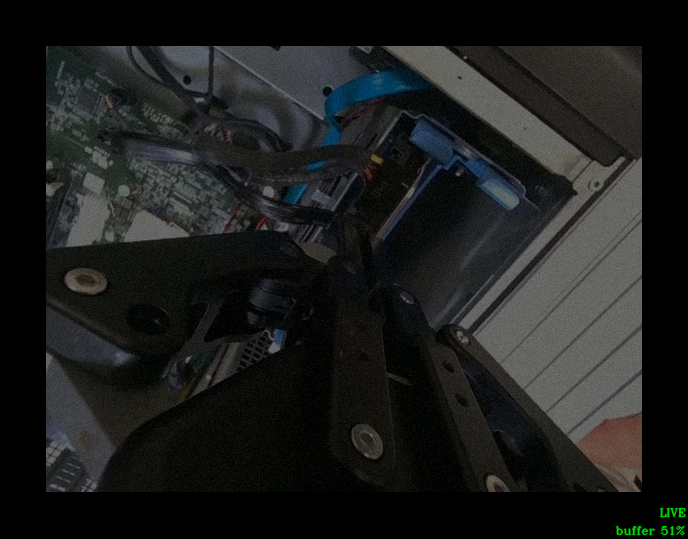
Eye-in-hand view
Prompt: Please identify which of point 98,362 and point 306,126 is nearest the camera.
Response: The nearer one is point 98,362.

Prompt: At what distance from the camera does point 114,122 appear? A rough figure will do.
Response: Close to 278 mm.

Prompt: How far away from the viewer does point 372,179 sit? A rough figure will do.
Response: Looks like 154 mm.

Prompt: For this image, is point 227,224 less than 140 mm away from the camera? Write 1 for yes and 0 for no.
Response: 0

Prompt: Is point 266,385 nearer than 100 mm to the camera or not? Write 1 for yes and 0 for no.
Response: 1

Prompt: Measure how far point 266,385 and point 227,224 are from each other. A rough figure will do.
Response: Approximately 247 mm.

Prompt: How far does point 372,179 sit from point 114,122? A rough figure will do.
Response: Around 223 mm.

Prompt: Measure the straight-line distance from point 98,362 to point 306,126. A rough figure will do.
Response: 252 mm or so.

